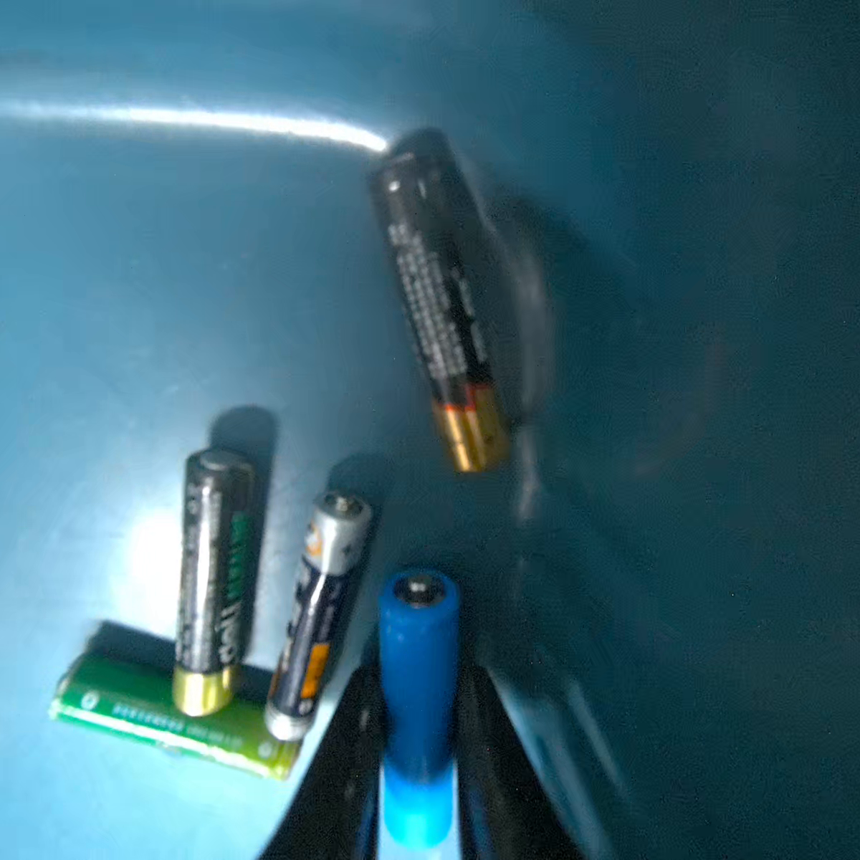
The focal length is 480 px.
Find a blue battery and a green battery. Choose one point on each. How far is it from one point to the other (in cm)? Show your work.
Blue battery: at (418, 639), depth ≈ 7.6 cm
Green battery: at (173, 714), depth ≈ 8.5 cm
Gap across the image ≈ 4.6 cm
Depth gap = 8.5 − 7.6 = 0.9 cm
Distance = √(gap across the image² + depth gap²) = √(4.6² + 0.9²) = 4.7 cm
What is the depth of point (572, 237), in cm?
7.5
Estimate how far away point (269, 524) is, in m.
0.085
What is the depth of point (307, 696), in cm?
8.7
